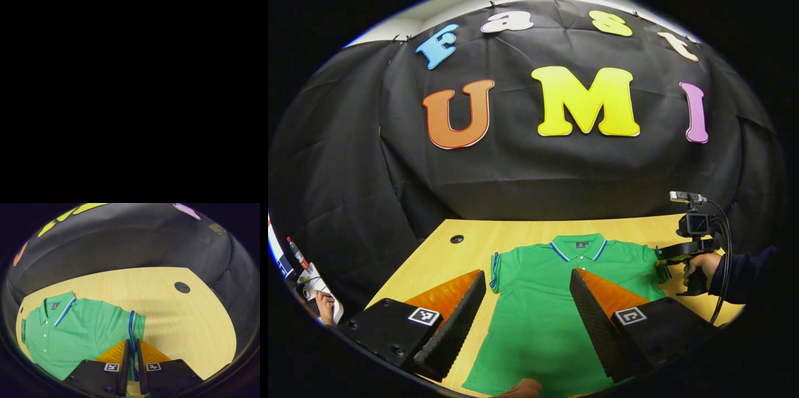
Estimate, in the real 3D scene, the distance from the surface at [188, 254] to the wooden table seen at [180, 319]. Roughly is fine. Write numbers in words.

Fourteen inches

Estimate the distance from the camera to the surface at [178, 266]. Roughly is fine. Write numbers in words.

Thirteen inches

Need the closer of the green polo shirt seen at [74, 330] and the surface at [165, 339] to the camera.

The surface at [165, 339]

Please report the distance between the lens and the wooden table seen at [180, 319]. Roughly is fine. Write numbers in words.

Six inches

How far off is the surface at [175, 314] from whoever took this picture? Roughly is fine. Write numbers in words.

Six inches

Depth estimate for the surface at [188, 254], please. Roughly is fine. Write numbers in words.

Ten inches

